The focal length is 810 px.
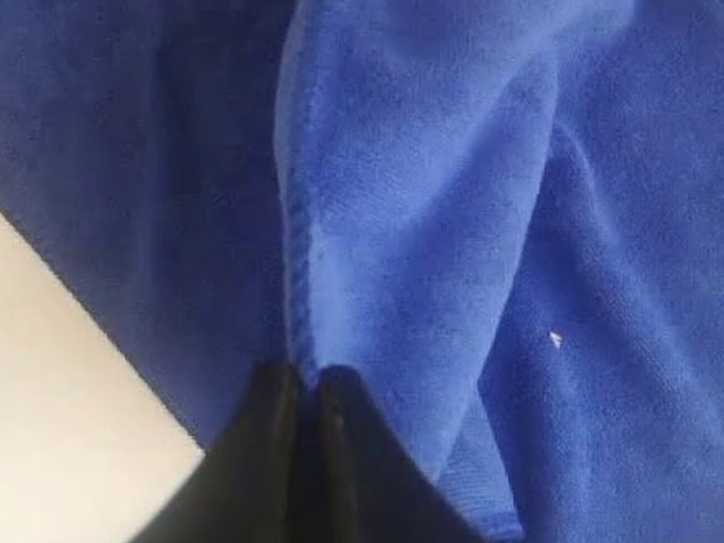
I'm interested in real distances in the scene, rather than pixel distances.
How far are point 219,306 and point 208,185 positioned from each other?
42 millimetres

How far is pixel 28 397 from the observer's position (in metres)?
0.284

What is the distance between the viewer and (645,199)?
26.4cm

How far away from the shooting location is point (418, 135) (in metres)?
0.199

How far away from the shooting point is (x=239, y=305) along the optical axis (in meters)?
0.275

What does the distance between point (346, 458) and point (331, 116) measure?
117 mm

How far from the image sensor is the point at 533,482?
0.840 feet

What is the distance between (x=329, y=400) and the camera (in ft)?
0.342

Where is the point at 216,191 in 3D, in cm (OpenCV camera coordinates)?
(-5.0, -2.7, 27.2)

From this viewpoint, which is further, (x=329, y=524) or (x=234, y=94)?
(x=234, y=94)

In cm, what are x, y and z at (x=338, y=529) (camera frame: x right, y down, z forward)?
(-0.2, 2.4, 8.0)

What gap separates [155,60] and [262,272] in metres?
0.082

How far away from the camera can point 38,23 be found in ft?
0.890

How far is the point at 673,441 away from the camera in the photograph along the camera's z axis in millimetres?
262

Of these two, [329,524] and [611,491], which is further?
[611,491]

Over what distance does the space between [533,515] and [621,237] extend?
8.9cm

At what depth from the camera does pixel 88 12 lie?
0.885ft

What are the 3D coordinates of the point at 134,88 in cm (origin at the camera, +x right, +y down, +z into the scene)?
(-7.8, -6.3, 27.1)

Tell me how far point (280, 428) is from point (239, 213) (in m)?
0.182

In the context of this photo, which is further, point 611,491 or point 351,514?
point 611,491

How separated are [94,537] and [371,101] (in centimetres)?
18.8
